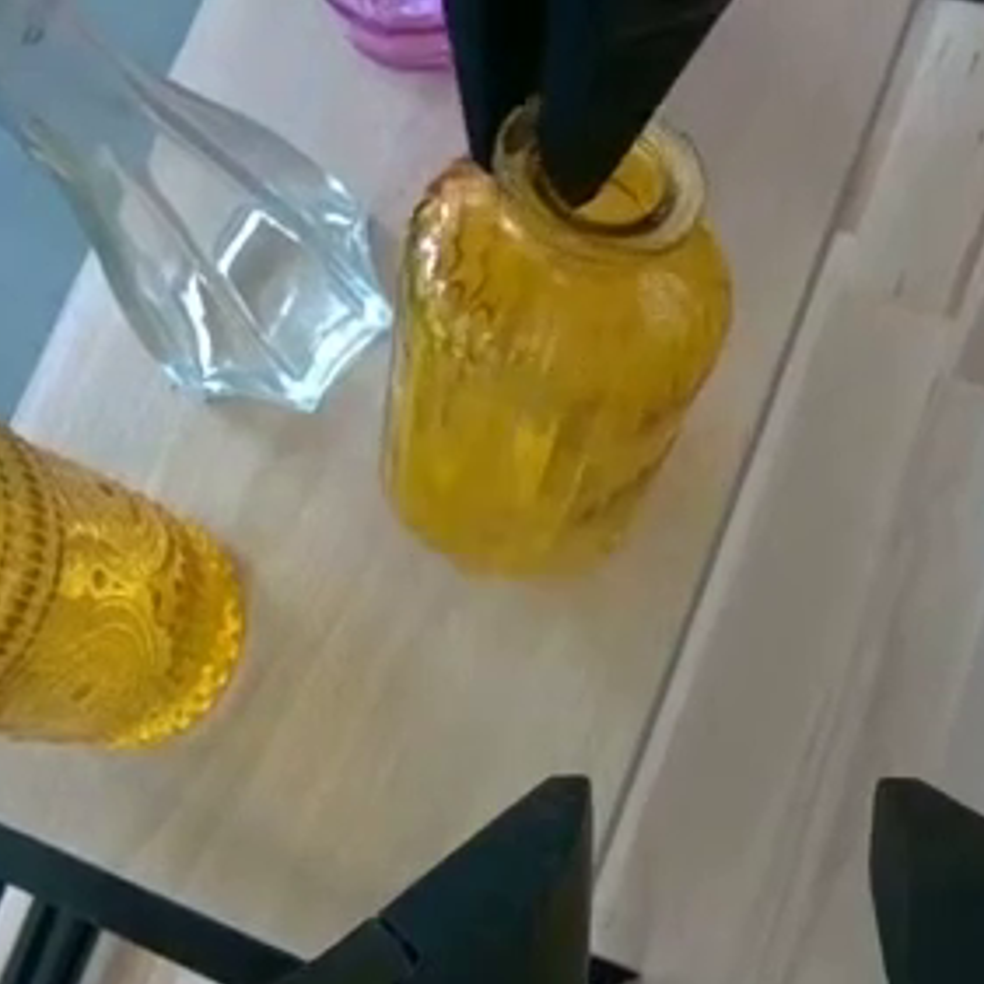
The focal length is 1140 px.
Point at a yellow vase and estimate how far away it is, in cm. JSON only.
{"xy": [562, 302], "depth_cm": 18.9}
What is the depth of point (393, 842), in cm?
27.0
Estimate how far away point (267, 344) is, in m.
0.30
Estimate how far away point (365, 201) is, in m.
0.30
